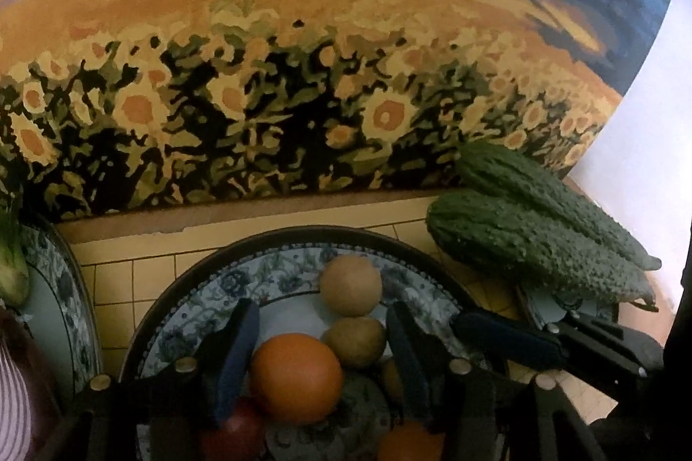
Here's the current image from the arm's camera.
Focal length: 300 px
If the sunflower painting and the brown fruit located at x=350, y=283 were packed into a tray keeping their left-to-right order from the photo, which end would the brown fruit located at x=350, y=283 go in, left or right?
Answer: right
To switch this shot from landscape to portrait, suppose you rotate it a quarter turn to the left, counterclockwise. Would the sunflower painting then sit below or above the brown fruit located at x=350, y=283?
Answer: below
